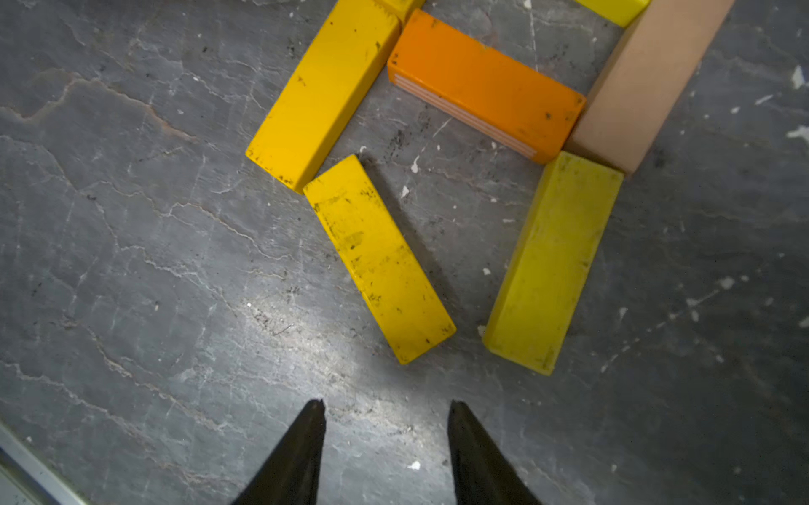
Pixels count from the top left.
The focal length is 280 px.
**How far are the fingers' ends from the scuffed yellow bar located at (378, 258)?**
The gap is 0.060 m.

